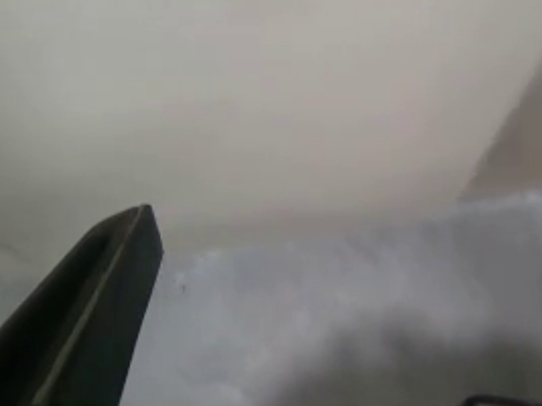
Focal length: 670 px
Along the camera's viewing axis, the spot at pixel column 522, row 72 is 0.387 metres out.
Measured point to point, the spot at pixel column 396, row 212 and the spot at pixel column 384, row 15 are 0.368 metres apart.
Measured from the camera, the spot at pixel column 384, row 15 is 0.319 metres away.
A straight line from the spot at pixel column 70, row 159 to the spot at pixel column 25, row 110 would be 0.070 metres long.
